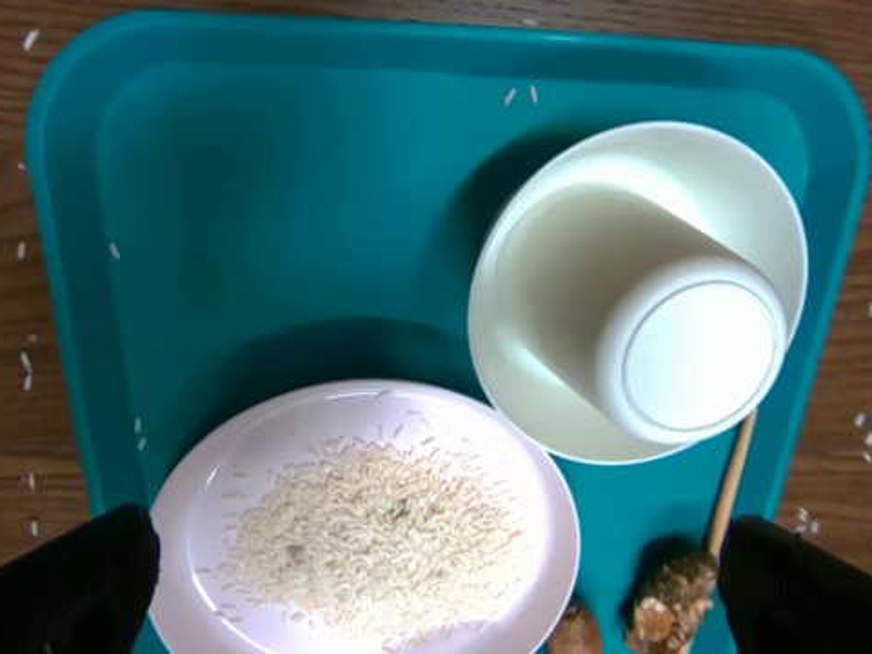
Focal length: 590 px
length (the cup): 9.1 centimeters
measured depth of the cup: 15.3 centimeters
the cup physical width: 6.0 centimeters
